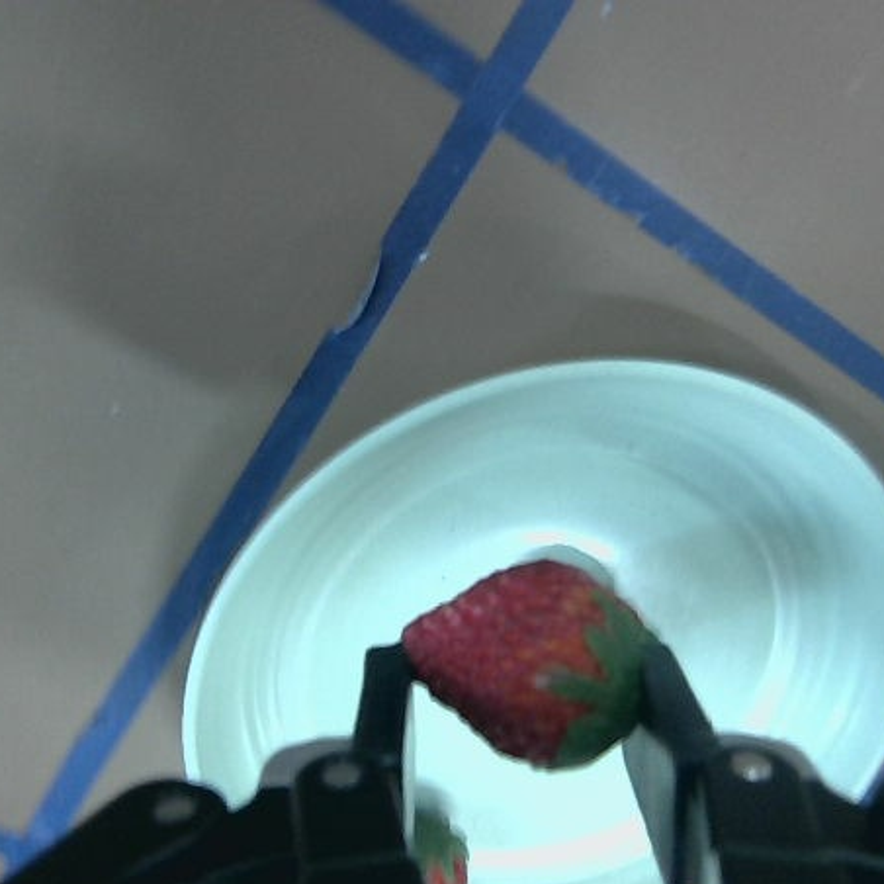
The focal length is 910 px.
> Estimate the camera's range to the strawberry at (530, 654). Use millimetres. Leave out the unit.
142
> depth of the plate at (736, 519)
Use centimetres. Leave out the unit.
24.4
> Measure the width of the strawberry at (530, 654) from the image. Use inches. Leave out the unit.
1.4
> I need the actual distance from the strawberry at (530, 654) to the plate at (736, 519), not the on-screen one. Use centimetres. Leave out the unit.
12.0
